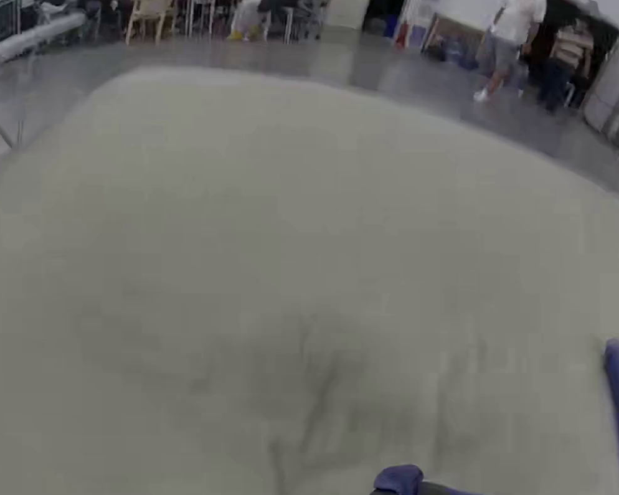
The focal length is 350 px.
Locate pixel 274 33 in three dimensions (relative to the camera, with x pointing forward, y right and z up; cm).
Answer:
(434.6, -60.9, 286.8)

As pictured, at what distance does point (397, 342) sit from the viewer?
0.376m

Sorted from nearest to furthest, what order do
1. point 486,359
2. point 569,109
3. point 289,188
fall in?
1. point 486,359
2. point 289,188
3. point 569,109

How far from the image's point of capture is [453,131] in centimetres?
95.2

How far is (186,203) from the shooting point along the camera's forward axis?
1.763ft

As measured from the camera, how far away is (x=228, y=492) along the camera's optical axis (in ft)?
0.814

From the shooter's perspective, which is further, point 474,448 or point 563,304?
point 563,304

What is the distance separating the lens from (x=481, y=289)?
0.457 m

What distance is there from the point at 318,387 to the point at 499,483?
209 millimetres

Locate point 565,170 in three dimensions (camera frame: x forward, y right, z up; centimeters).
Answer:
(95.0, 80.5, 30.2)

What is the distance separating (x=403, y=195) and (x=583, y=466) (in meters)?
0.509

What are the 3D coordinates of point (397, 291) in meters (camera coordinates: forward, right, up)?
(0.436, 0.111, -0.055)

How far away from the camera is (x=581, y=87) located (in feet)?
17.110

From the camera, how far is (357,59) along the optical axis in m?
4.046

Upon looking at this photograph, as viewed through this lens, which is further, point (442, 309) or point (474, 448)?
point (442, 309)

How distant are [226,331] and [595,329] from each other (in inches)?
21.27

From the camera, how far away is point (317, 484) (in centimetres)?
25.7

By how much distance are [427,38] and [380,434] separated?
20.850 feet

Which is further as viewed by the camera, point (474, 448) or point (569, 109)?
point (569, 109)

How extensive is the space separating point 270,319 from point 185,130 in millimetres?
537

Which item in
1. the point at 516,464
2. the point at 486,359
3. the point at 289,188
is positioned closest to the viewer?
the point at 516,464

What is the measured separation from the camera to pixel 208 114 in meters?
0.817

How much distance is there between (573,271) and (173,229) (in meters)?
0.673
